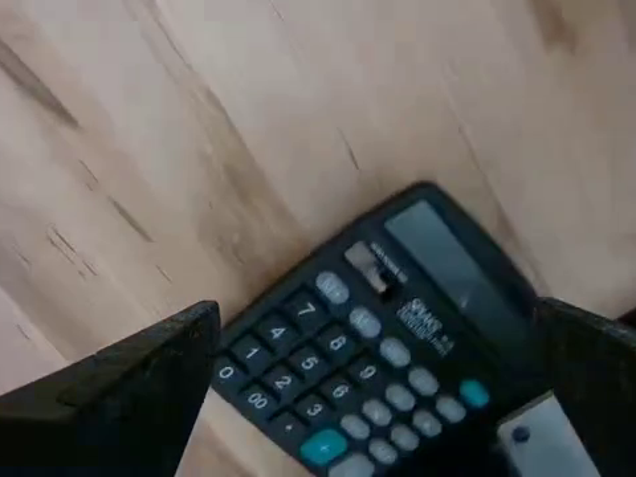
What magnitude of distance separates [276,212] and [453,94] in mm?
100

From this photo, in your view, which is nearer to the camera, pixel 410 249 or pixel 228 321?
pixel 410 249

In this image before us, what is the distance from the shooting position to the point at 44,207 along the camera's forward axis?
0.199 m

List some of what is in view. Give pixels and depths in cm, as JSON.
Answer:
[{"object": "black calculator", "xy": [398, 358], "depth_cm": 21.0}]

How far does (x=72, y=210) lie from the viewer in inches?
7.87

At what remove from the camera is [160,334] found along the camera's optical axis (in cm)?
8.3

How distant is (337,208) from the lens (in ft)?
0.678

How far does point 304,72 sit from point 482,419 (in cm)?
19.8

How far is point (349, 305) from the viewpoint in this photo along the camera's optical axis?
0.200 metres

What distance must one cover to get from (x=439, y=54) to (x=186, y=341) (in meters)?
0.168

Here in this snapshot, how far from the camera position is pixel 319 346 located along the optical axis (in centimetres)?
20.6

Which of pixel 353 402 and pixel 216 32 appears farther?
pixel 353 402

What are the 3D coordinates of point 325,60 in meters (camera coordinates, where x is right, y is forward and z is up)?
(0.003, 0.189, 0.079)

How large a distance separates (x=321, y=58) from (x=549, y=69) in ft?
0.352

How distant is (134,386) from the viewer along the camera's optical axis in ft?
0.228

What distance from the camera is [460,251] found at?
19.1 cm

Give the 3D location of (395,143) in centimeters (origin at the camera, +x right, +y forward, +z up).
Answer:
(3.7, 20.0, 4.4)
